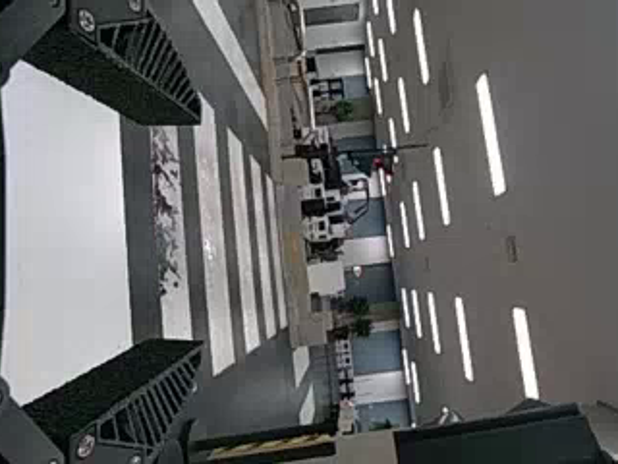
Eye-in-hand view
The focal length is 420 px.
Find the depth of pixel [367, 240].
15.121 metres
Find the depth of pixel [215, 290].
3.389 metres
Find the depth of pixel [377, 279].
14.941 metres
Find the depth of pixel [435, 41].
6.084 metres
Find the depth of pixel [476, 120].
4.693 metres
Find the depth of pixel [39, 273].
1.507 metres
